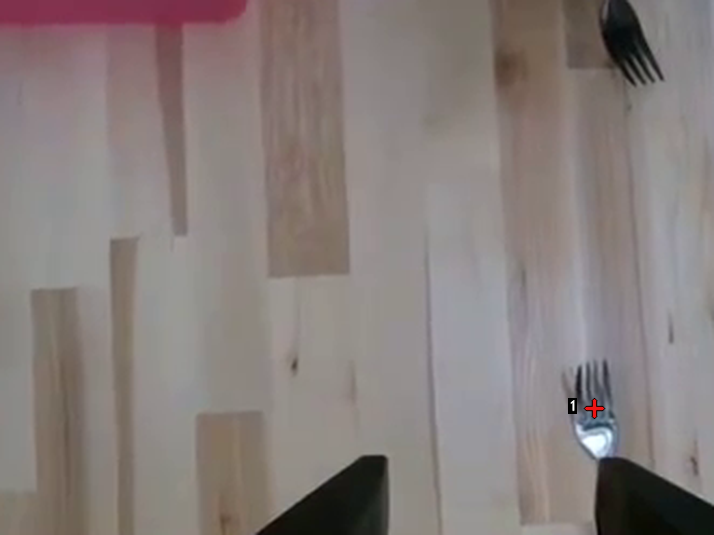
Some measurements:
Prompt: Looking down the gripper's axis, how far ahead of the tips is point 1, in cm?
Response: 27.0 cm.

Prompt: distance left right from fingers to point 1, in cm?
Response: 8.3 cm right, roughly.

